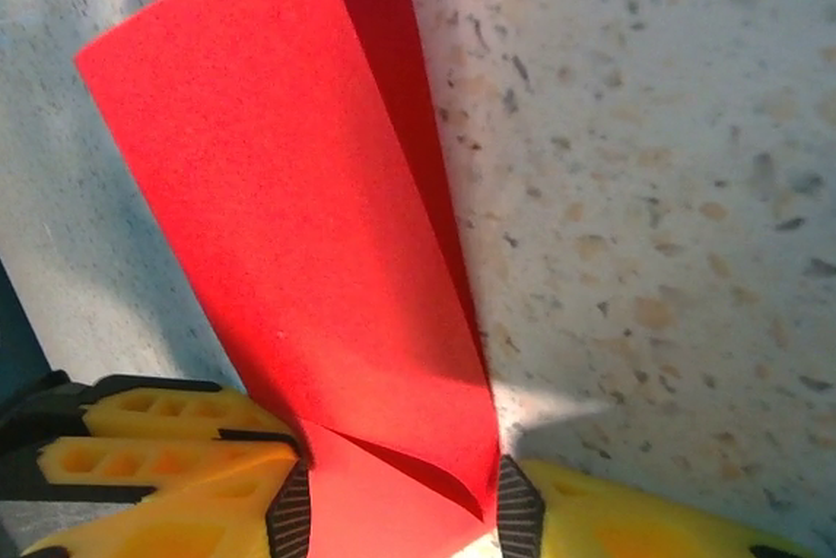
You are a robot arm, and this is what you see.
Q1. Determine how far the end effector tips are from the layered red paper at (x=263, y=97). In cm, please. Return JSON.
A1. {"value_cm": 7.0}

